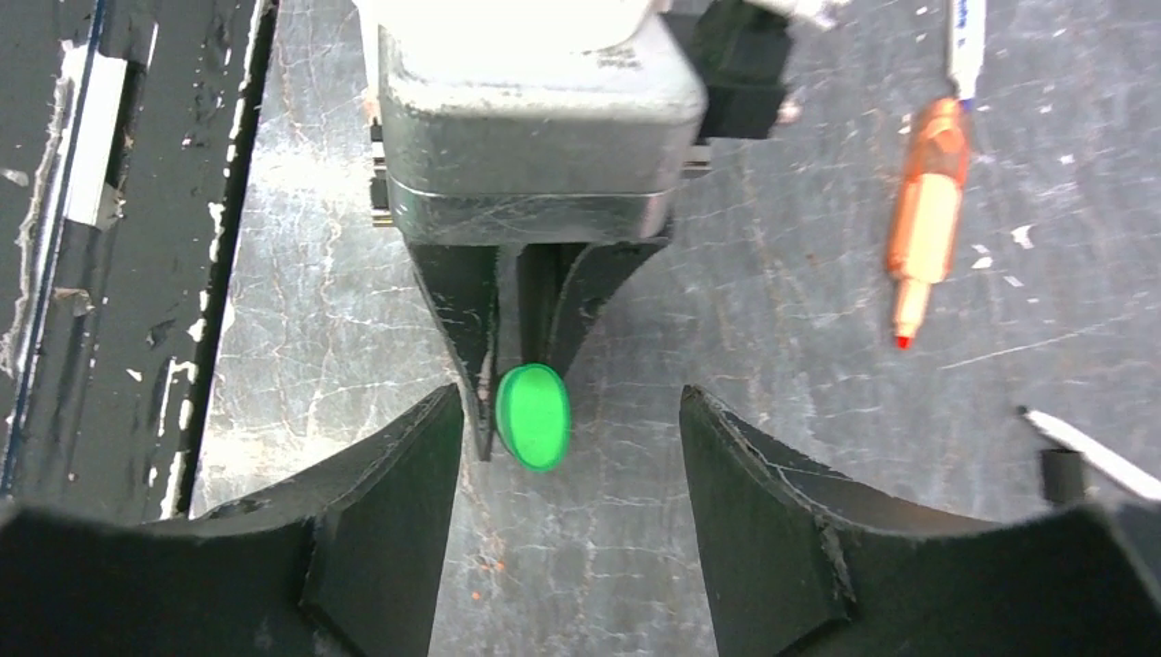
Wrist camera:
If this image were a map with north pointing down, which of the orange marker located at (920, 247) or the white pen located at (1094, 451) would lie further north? the white pen
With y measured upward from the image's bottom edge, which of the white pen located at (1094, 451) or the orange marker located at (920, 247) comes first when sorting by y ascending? the white pen
